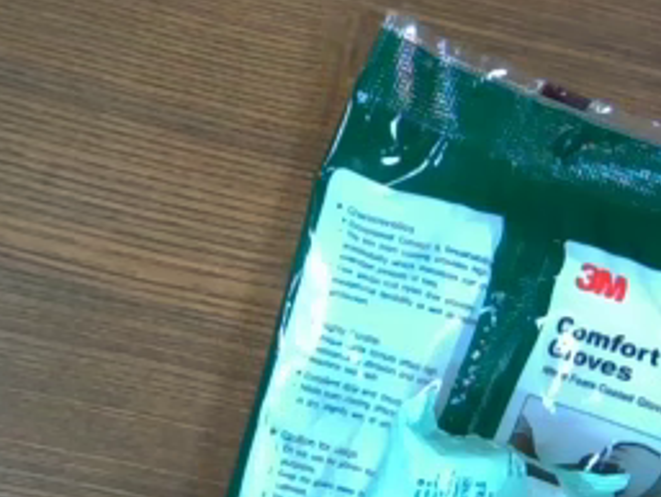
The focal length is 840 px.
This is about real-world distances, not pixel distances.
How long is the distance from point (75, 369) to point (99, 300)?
22 millimetres

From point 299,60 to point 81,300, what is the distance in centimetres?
9.7

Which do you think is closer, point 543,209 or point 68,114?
point 68,114

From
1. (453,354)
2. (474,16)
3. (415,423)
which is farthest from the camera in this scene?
(474,16)

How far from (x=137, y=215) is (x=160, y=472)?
0.077 m

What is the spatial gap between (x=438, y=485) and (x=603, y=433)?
0.069 metres

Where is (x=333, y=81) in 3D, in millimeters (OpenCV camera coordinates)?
(-1, -50, 261)

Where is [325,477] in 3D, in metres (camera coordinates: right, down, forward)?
(-0.002, 0.065, 0.238)

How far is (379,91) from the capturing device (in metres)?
0.253

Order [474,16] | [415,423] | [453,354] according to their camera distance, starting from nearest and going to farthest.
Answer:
[415,423] → [453,354] → [474,16]

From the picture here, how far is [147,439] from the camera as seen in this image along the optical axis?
240mm

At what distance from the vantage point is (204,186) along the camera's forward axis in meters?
0.249

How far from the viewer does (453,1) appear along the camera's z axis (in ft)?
0.893

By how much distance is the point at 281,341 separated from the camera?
9.46 inches

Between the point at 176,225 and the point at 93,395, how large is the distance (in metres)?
0.056

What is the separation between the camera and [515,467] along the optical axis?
22.6cm

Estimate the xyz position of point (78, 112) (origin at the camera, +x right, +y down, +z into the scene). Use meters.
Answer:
(-0.074, -0.040, 0.240)

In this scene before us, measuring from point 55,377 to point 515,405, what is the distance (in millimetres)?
135

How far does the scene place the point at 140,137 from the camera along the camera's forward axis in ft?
0.801

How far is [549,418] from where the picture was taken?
25.8 cm

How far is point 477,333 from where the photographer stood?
25.2cm

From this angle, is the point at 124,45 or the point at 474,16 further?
the point at 474,16
